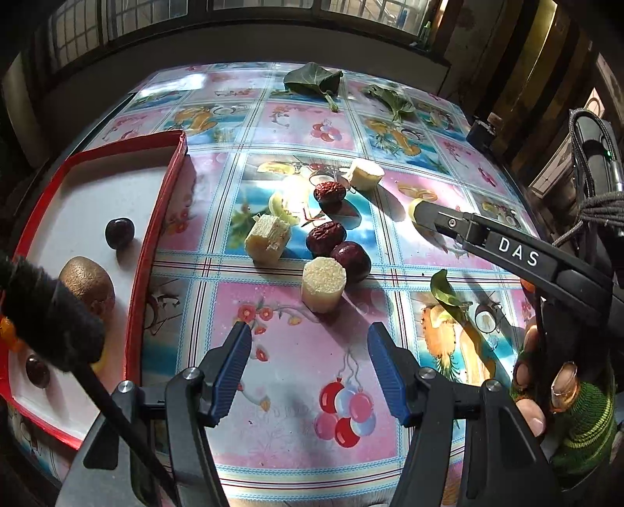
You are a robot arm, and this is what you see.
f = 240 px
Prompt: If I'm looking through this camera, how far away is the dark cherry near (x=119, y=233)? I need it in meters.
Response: 0.145 m.

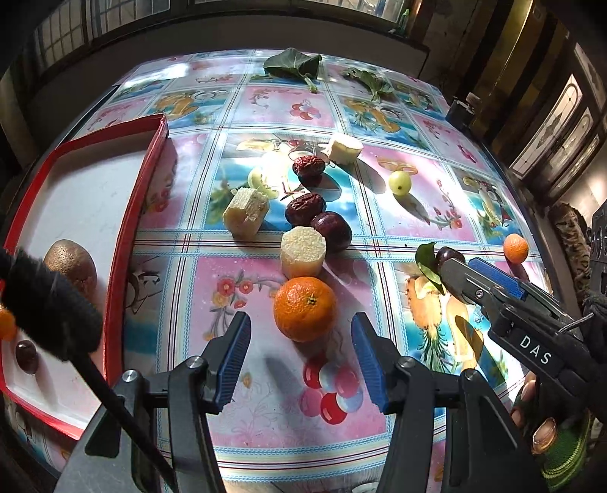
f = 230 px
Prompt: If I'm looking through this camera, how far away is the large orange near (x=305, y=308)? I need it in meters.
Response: 0.115 m.

